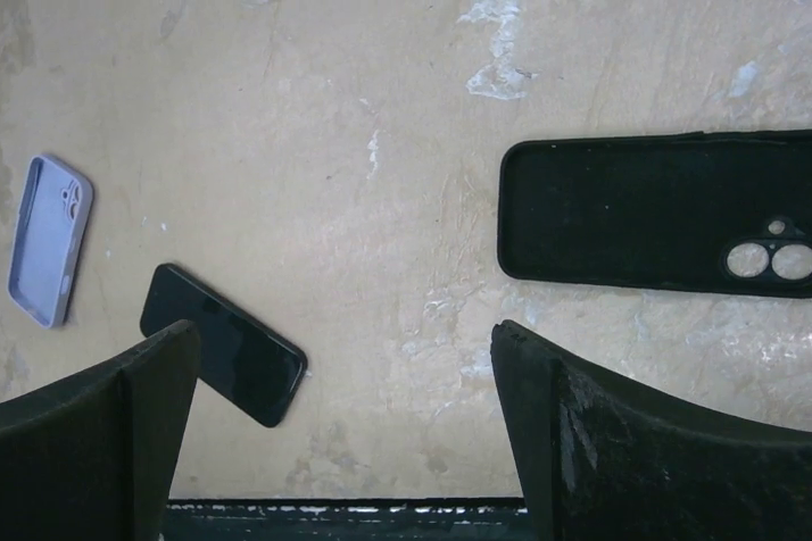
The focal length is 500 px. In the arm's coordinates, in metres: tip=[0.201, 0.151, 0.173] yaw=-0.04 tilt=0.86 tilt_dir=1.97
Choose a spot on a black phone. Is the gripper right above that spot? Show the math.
Black phone: pixel (251, 363)
Where the gripper would land: (471, 272)
Error right in the image ≈ -0.158 m
Error up in the image ≈ -0.075 m
Image right, in the arm's axes = (cos(yaw), sin(yaw)) = (cos(-0.04), sin(-0.04)) = (0.999, -0.040)
Image up, in the arm's axes = (-sin(yaw), cos(yaw)) = (0.040, 0.999)
Move = error right × image right + error up × image up = -0.158 × (0.999, -0.040) + (-0.075) × (0.040, 0.999) = (-0.161, -0.069) m
New position = tip + move = (0.201, 0.151) + (-0.161, -0.069) = (0.040, 0.082) m
Distance to move = √((-0.161)² + (-0.069)²) = 0.175 m
Lined up (within 0.02 m)? 0.175 ≥ 0.02, so no
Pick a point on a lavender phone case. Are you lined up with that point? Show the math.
Lavender phone case: pixel (58, 192)
Where the gripper would land: (471, 272)
Error right in the image ≈ -0.361 m
Error up in the image ≈ 0.054 m
Image right, in the arm's axes = (cos(yaw), sin(yaw)) = (cos(-0.04), sin(-0.04)) = (0.999, -0.040)
Image up, in the arm's axes = (-sin(yaw), cos(yaw)) = (0.040, 0.999)
Move = error right × image right + error up × image up = -0.361 × (0.999, -0.040) + 0.054 × (0.040, 0.999) = (-0.358, 0.068) m
New position = tip + move = (0.201, 0.151) + (-0.358, 0.068) = (-0.157, 0.219) m
Distance to move = √((-0.358)² + 0.068²) = 0.364 m
Lined up (within 0.02 m)? 0.364 ≥ 0.02, so no
